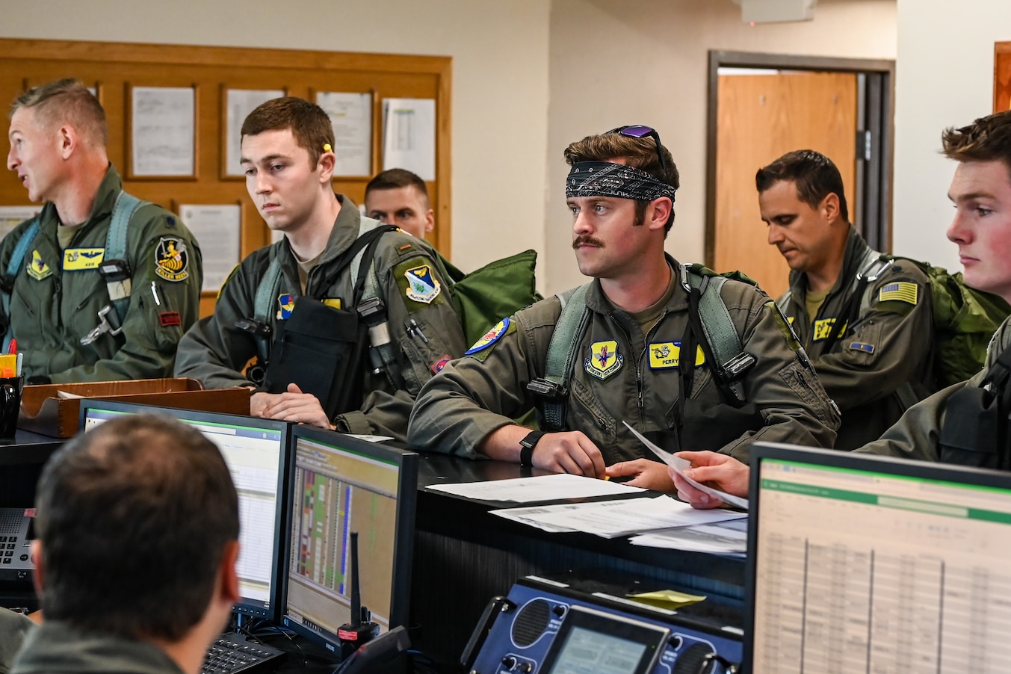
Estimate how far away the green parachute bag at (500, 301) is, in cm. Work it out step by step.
Edge pixels: (532, 249), (468, 348)
True size ≈ 32.1 cm
Size in the image = √((532 - 468)² + (348 - 249)²) = 118 px
Focal length ≈ 1520 px
Depth = focal length · true size / size in the image = 1520 · 32.1 / 118 = 413.5 cm
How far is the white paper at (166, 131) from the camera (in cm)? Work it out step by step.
Edge pixels: (162, 87), (162, 176)
True size ≈ 39.2 cm
Size in the image = 176 - 87 = 89 px
Depth = focal length · true size / size in the image = 1520 · 39.2 / 89 = 669.5 cm
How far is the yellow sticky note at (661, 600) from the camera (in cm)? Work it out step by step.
Edge pixels: (627, 595), (705, 599)
True size ≈ 11.1 cm
Size in the image = √((705 - 627)² + (599 - 595)²) = 78 px
Depth = focal length · true size / size in the image = 1520 · 11.1 / 78 = 216.3 cm
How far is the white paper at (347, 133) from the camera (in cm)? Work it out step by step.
Edge pixels: (344, 91), (343, 176)
True size ≈ 39.5 cm
Size in the image = √((344 - 343)² + (176 - 91)²) = 85 px
Depth = focal length · true size / size in the image = 1520 · 39.5 / 85 = 706.4 cm
